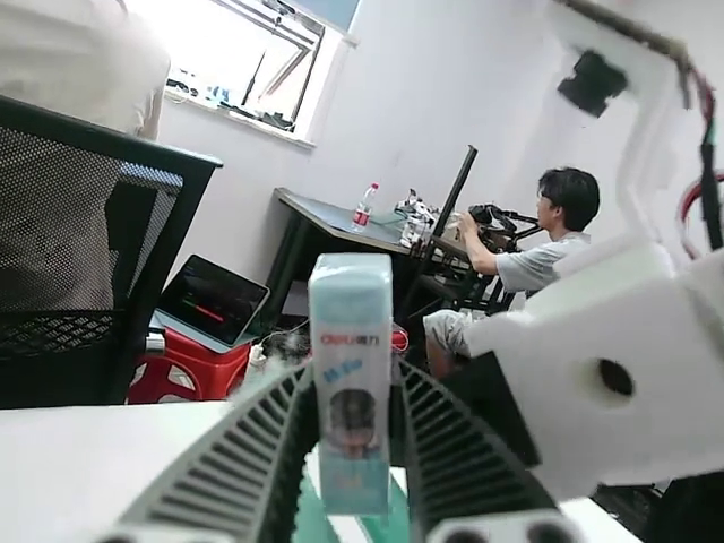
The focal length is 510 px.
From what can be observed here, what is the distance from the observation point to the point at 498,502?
87 mm

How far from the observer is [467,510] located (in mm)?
86

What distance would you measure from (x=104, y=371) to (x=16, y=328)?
12.6 cm

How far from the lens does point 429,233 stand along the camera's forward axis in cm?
217.2

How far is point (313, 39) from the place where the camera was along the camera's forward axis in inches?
83.19

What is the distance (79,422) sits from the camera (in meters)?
0.423

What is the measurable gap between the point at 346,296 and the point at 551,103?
9.558 ft

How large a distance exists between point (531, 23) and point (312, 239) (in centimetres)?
157.8

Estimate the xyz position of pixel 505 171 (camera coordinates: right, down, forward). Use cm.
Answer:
(76.8, -54.0, 275.5)

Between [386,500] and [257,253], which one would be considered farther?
[257,253]

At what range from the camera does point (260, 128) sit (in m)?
2.077

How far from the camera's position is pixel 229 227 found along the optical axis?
84.23 inches

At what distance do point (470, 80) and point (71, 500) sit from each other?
2517mm

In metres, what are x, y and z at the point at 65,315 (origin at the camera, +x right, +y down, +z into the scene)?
(-0.388, 0.056, 0.669)

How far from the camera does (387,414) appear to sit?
0.390 ft

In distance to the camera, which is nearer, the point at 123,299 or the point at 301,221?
the point at 123,299

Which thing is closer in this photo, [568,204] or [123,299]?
[123,299]

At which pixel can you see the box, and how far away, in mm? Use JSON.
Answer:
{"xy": [352, 328], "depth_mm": 112}
